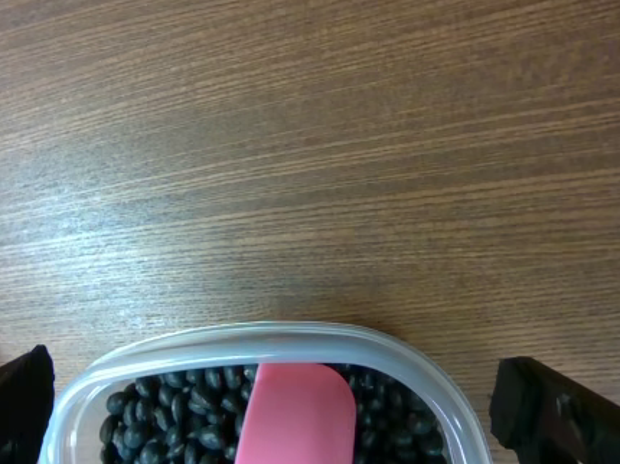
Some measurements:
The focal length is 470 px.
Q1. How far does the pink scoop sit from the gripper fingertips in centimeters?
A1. 6 centimetres

